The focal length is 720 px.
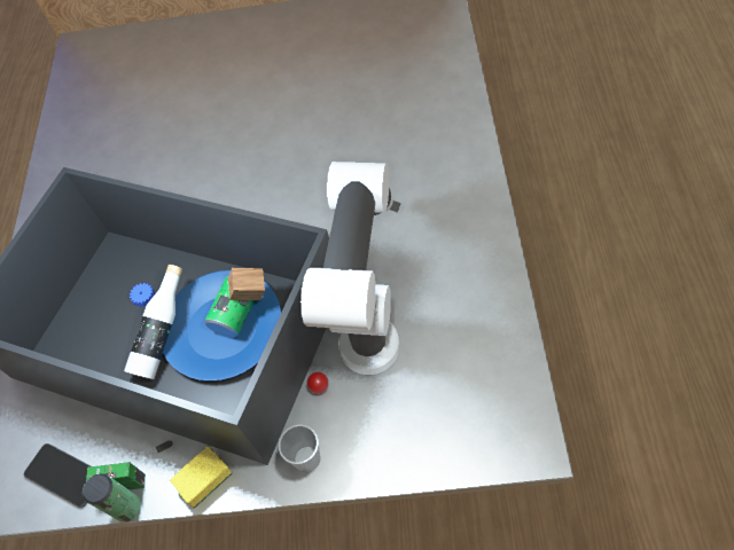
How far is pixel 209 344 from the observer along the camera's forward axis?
1.50 meters

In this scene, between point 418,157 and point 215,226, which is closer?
point 215,226

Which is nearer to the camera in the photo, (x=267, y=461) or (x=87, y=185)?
(x=267, y=461)

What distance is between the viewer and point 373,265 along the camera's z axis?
5.116 ft

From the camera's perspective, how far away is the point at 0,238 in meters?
2.56

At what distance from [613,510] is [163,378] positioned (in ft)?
3.87

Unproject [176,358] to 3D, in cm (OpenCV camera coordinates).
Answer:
(-39.0, 17.0, 147.2)

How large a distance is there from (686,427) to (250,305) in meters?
1.24

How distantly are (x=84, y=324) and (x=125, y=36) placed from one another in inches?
36.94

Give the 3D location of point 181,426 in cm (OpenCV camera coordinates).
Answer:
(-34.1, 28.0, 132.9)

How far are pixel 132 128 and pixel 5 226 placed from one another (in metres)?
1.02

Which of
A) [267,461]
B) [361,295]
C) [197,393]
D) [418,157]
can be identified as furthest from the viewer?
[418,157]

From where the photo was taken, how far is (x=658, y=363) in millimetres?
2043

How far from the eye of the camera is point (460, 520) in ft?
6.17

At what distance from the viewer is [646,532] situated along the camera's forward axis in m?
1.82

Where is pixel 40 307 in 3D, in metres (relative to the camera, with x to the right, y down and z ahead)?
(-0.692, 0.069, 1.530)

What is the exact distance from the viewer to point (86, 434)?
1.43 m

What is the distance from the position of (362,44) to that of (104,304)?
3.119ft

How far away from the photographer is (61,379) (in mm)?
1349

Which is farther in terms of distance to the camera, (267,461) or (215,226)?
(215,226)

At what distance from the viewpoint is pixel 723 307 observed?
83.09 inches

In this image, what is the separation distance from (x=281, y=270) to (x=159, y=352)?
11.79 inches

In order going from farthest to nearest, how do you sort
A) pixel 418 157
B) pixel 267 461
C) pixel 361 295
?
pixel 418 157
pixel 267 461
pixel 361 295
